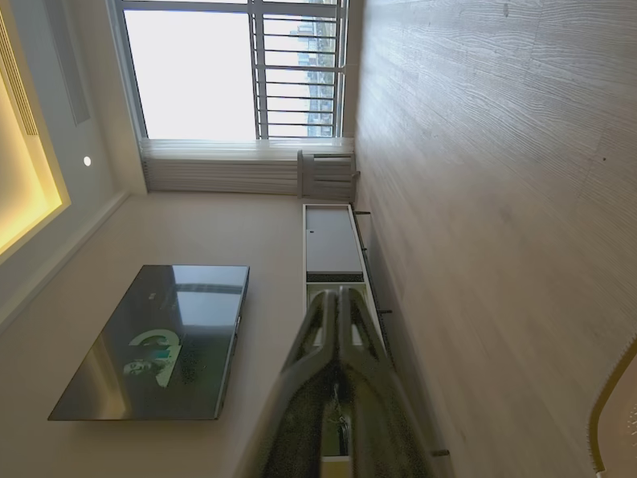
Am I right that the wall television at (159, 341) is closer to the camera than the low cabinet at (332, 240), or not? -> yes
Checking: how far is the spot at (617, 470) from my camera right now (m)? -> approximately 0.427 m
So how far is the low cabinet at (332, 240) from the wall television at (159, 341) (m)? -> approximately 1.113 m
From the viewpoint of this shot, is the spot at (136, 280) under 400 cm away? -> yes
